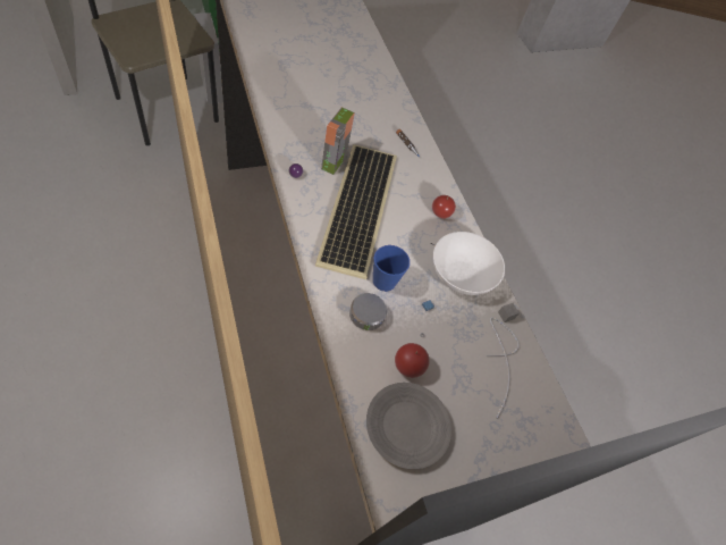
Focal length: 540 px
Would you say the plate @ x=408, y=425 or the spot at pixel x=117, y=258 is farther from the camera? Of the plate @ x=408, y=425 and the spot at pixel x=117, y=258, the camera is farther from the spot at pixel x=117, y=258.
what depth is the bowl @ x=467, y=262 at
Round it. The distance between the camera and the bowl @ x=467, y=262 comes out to 1.4 m.
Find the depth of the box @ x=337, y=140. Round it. The box @ x=337, y=140 lies at roughly 1.4 m from the camera.
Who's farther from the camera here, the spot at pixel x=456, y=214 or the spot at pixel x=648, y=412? For the spot at pixel x=456, y=214 versus the spot at pixel x=648, y=412, the deeper object is the spot at pixel x=648, y=412.
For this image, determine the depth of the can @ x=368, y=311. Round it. From the lens, the can @ x=368, y=311 is about 1.2 m away.
